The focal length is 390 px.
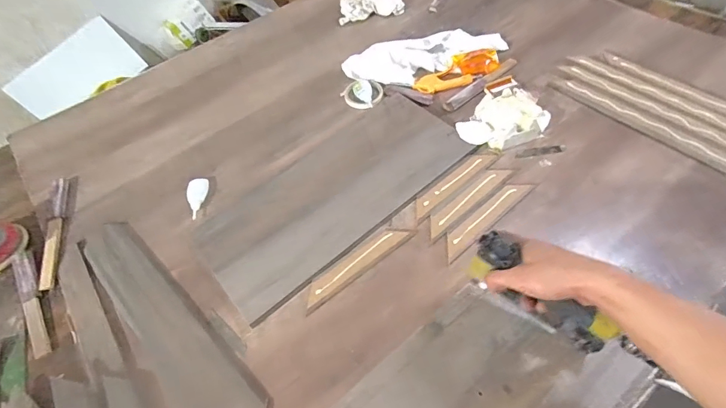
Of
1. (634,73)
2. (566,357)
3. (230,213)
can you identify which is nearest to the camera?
(566,357)

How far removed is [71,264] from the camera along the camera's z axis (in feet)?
2.347

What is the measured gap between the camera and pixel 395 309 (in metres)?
0.622

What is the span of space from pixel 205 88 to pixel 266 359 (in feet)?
2.104

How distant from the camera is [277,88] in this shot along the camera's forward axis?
91.6 cm

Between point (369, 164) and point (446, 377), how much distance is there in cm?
39.0

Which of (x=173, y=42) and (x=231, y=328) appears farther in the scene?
(x=173, y=42)

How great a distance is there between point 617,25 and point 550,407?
943 millimetres

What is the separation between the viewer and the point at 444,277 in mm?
638

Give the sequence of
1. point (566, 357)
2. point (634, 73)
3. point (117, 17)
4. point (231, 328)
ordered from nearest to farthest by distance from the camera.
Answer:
1. point (566, 357)
2. point (231, 328)
3. point (634, 73)
4. point (117, 17)

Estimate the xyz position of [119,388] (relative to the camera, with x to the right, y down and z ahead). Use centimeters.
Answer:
(-36.2, 27.5, 57.6)

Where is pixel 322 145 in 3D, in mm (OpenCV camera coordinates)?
(-80, -117, 774)

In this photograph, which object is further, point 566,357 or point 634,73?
point 634,73

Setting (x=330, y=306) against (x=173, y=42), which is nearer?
(x=330, y=306)

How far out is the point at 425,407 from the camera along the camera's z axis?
504 millimetres

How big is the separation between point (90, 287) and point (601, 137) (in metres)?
1.002

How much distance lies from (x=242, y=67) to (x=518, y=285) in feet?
2.639

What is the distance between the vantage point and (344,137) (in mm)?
775

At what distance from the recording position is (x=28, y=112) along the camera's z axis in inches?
72.81

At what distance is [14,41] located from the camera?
5.413 ft

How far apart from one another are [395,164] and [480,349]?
0.350 meters

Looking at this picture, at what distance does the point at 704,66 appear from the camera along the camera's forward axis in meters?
0.900

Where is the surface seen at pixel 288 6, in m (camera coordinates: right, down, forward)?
(-0.209, -0.555, 1.089)
